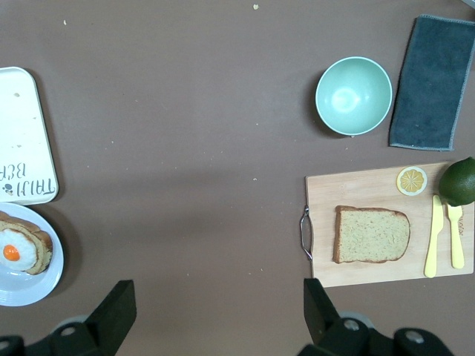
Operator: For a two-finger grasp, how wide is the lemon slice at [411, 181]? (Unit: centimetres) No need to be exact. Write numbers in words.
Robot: Six centimetres
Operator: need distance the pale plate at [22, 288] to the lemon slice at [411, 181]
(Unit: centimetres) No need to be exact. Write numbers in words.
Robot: Eighty-two centimetres
